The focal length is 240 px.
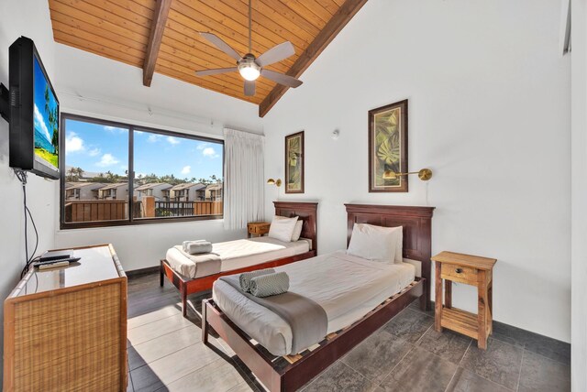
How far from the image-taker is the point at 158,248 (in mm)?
4129

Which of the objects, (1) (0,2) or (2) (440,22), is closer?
(1) (0,2)

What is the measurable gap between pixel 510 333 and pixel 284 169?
3874mm

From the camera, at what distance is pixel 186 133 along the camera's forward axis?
447cm

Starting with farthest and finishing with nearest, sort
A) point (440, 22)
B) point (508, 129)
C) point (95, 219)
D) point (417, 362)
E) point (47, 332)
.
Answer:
point (95, 219) → point (440, 22) → point (508, 129) → point (417, 362) → point (47, 332)

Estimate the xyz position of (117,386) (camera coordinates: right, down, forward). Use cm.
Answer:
(-106, 116, 147)

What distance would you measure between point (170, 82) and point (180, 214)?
2334mm

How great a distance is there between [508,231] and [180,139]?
194 inches

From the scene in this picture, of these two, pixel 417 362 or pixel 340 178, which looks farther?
pixel 340 178

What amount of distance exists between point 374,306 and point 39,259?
2627mm

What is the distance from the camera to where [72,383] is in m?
1.34

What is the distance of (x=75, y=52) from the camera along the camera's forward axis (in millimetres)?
3387

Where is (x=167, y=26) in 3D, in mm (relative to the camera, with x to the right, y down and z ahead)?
(-1752, -2364, 3379)

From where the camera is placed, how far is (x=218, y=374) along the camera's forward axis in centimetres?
181

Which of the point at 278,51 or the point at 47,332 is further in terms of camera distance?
the point at 278,51

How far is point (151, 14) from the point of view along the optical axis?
319 centimetres

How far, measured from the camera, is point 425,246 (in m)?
2.83

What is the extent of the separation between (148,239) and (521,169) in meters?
4.95

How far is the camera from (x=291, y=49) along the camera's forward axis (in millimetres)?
2377

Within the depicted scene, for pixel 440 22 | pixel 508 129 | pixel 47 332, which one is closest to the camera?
pixel 47 332

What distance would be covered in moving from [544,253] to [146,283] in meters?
4.67

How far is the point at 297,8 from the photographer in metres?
3.49

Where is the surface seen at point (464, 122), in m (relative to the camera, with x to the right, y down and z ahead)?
(1.81, -0.78, 2.58)
